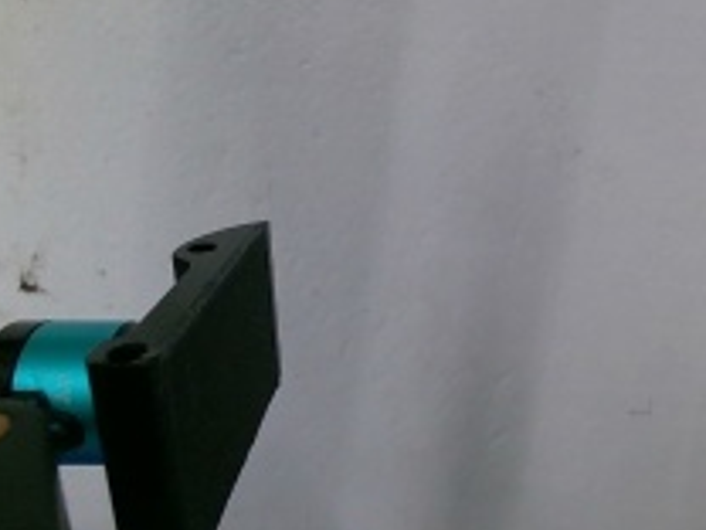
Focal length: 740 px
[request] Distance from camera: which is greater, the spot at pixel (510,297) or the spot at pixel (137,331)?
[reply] the spot at pixel (510,297)
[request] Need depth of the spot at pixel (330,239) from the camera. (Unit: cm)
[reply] I'd estimate 22.9 centimeters.
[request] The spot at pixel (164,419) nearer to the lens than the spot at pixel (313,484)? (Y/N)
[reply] Y.
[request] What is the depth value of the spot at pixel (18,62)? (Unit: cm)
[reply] Close to 24.1 centimeters.
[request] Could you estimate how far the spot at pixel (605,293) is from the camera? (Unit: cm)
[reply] 21.5 centimeters, roughly.
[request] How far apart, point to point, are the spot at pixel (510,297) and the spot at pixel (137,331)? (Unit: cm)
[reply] It's about 15.4 centimeters.
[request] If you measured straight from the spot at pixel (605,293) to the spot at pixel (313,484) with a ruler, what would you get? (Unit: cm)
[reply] Roughly 11.0 centimeters in a straight line.
